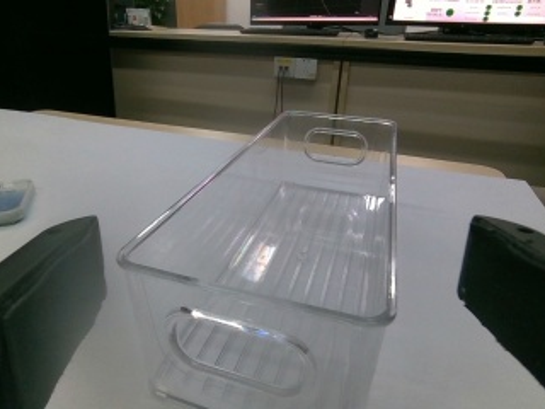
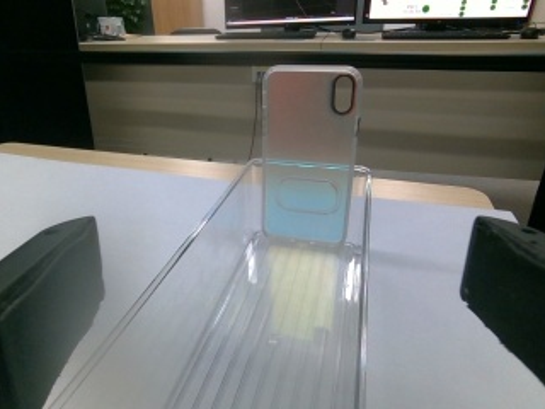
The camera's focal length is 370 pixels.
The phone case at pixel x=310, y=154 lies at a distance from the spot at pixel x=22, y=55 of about 125 cm.
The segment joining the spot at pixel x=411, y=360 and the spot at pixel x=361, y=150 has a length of 137 cm.
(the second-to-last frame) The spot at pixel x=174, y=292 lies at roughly 13 cm from the camera.
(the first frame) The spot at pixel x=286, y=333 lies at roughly 12 cm from the camera.
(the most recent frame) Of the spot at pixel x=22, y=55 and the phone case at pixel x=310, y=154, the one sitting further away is the spot at pixel x=22, y=55.
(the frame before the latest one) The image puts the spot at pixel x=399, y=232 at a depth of 30 cm.
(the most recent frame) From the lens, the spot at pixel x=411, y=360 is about 23 cm away.
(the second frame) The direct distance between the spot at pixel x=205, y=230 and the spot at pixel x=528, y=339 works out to 17 cm.
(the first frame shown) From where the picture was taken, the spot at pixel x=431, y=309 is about 23 cm away.
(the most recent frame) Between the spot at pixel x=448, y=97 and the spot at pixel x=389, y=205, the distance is 117 cm.
